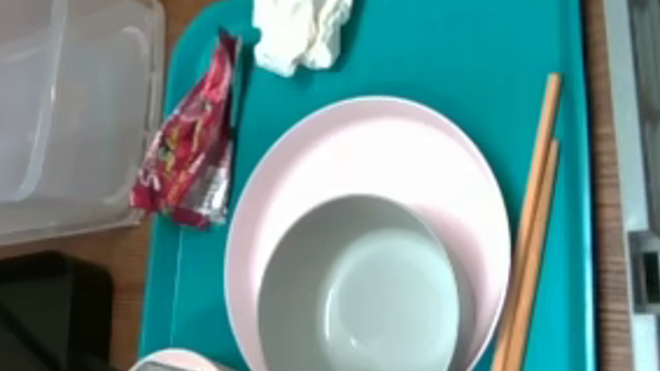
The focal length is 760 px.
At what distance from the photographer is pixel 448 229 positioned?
16.34 inches

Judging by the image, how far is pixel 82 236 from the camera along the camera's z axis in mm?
599

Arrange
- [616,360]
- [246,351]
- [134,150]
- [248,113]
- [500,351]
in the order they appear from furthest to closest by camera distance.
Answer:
1. [134,150]
2. [248,113]
3. [246,351]
4. [500,351]
5. [616,360]

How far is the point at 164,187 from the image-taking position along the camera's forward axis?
1.634 feet

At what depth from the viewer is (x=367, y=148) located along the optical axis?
0.450 metres

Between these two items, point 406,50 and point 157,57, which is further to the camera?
point 157,57

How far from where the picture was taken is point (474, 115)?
426 millimetres

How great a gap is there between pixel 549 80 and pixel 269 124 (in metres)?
0.194

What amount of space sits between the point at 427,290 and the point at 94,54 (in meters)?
0.289

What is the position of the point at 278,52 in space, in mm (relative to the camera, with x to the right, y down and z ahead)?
(-33, -86, 485)

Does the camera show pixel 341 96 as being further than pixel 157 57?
No

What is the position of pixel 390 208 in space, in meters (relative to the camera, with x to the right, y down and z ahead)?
(0.033, 0.012, 0.406)

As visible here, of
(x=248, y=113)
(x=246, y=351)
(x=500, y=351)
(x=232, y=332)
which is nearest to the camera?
(x=500, y=351)

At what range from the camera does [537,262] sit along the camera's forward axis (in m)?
0.384

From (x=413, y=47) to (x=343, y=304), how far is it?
15.9 cm

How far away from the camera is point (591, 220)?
36.6 cm

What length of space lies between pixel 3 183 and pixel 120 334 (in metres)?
0.213

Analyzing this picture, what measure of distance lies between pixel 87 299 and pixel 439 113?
0.296m

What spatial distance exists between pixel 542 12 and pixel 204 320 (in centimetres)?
28.9

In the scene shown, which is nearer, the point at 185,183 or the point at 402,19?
the point at 402,19

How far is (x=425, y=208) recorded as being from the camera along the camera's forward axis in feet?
1.405

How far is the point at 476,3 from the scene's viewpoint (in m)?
0.439

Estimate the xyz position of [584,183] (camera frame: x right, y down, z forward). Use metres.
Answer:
(0.125, -0.001, 0.371)
